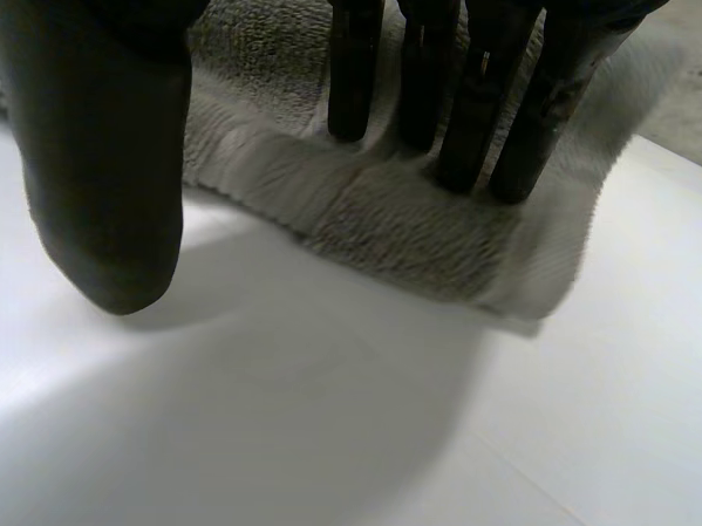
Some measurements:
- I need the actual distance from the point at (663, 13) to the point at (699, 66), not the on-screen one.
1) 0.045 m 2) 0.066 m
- 2
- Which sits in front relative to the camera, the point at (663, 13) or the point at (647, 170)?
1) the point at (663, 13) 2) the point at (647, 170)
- 2
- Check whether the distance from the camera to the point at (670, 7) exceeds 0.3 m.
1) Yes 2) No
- 1
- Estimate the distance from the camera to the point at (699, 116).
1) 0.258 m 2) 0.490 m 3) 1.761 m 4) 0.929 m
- 2
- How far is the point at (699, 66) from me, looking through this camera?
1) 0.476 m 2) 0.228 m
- 1
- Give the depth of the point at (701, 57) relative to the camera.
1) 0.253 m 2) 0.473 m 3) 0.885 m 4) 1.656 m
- 2
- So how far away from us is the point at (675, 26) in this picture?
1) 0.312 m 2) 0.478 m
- 2
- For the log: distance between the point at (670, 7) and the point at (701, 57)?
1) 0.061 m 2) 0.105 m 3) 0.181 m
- 1
